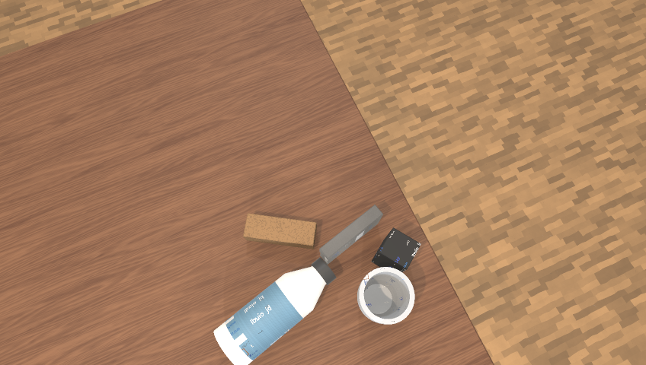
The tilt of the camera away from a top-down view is 18 deg.
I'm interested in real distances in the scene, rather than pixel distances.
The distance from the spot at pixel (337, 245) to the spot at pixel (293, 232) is 5.9 centimeters.
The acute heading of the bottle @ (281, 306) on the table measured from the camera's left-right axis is 39 deg.
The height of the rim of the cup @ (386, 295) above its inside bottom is 7.4 centimeters.
